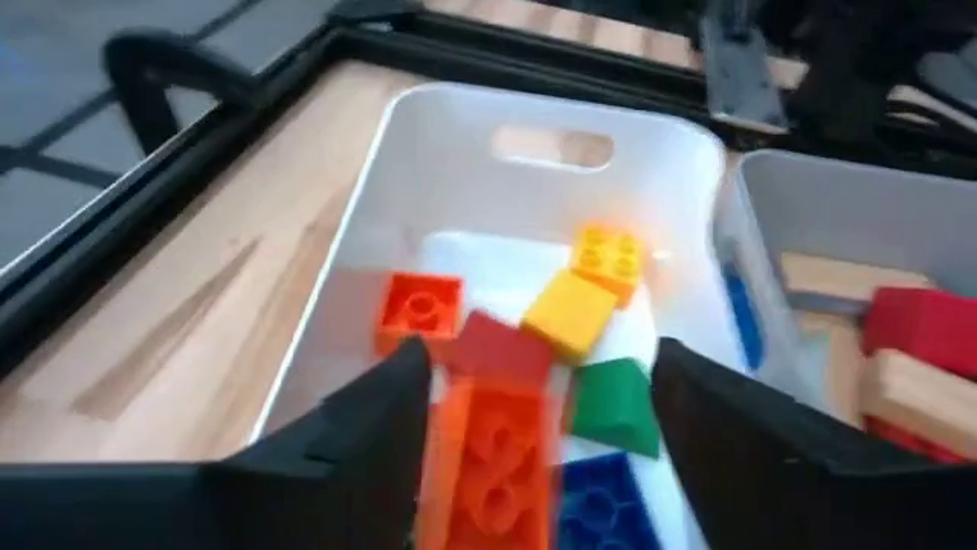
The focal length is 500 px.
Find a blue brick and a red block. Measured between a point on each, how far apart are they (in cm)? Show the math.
Blue brick: pixel (605, 524), depth ~ 15.0 cm
Red block: pixel (921, 320), depth ~ 20.2 cm
Difference in the image plane ~ 15.4 cm
Depth difference = 20.2 - 15.0 = 5.2 cm
Straight-line distance = sqrt(difference in the image plane**2 + depth difference**2) = sqrt(15.4**2 + 5.2**2) = 16.3 cm
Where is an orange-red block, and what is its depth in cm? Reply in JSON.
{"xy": [422, 298], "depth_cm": 20.1}
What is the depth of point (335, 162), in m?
0.295
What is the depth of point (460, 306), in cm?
20.2
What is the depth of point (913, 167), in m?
0.323
